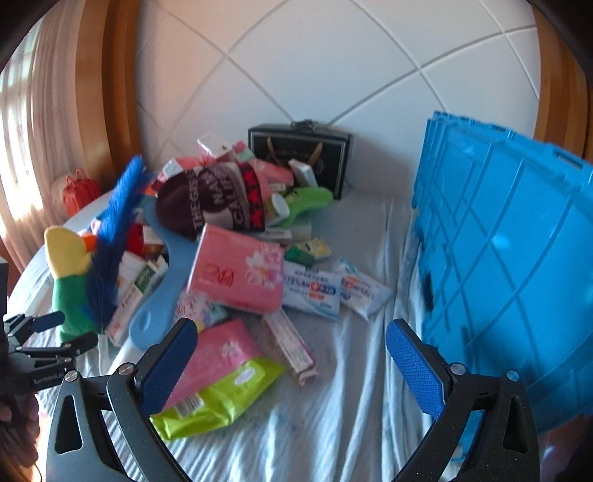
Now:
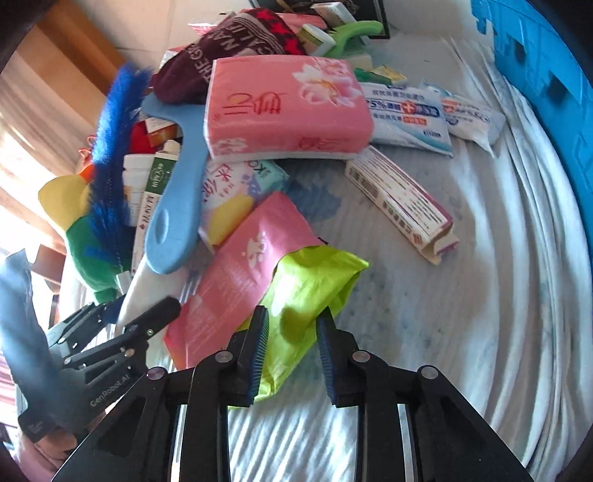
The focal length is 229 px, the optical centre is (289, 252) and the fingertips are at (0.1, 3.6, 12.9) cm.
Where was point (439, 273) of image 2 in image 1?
[305, 390]
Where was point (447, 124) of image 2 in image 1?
[340, 298]
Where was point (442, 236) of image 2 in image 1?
[307, 370]
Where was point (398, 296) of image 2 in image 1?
[278, 400]
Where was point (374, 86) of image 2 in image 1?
[297, 267]
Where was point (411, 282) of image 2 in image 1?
[287, 393]
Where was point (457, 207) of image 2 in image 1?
[328, 354]
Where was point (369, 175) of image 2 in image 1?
[273, 327]
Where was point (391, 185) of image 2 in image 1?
[284, 336]
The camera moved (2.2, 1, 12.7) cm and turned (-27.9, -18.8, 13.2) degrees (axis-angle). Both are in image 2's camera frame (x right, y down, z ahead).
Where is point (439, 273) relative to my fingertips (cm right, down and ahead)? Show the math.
In image 1: (305, 390)
Lens distortion: too large to triangulate
Estimated depth ≈ 13.5 cm
Right of the camera ≈ 10.5 cm
Down from the camera ≈ 1.4 cm
Offset = (right, down, depth) − fingertips = (10.5, 1.4, 13.5) − (0.1, 3.6, 12.9) = (10.4, -2.2, 0.6) cm
Would the fingertips close on that exact spot? no
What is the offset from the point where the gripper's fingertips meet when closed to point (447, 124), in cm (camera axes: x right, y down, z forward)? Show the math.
In image 1: (340, 298)
Lens distortion: too large to triangulate
Estimated depth ≈ 16.0 cm
Right of the camera ≈ 15.8 cm
Down from the camera ≈ -12.8 cm
Offset = (right, down, depth) − fingertips = (15.8, -12.8, 16.0) − (0.1, 3.6, 12.9) = (15.7, -16.4, 3.1) cm
Would the fingertips close on that exact spot? no
